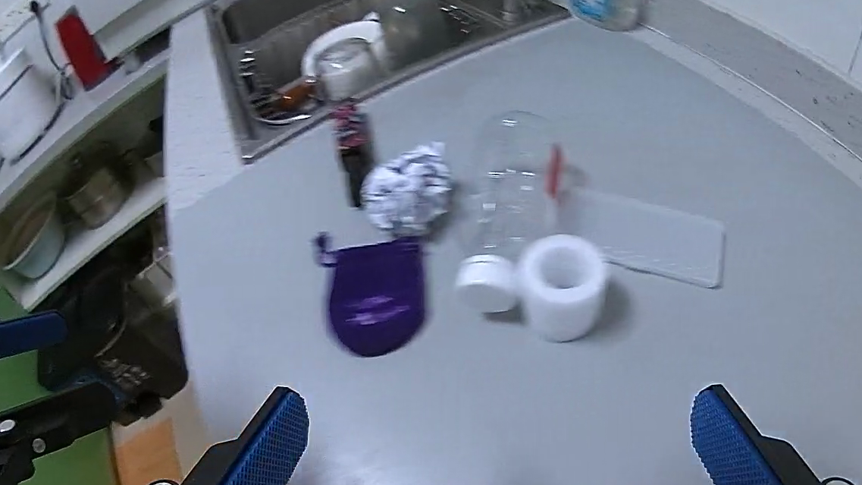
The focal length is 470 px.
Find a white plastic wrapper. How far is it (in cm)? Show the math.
Location: (405, 193)
Endpoints: (367, 215), (450, 176)
Apparent span = √((450 - 367)² + (215 - 176)²) = 92 px
Real span ≈ 6.0 cm
Distance from the camera = focal length × real span / apparent span = 470 × 6.0 / 92 = 30.7 cm
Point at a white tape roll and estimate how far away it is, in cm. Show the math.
Location: (561, 272)
Endpoints: (563, 234), (563, 341)
Apparent span = 341 - 234 = 107 px
Real span ≈ 5.7 cm
Distance from the camera = focal length × real span / apparent span = 470 × 5.7 / 107 = 25.0 cm
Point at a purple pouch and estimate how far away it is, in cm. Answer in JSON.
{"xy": [375, 302], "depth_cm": 27.5}
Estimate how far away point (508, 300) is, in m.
0.243
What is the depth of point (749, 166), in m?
0.322
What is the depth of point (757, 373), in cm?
22.9
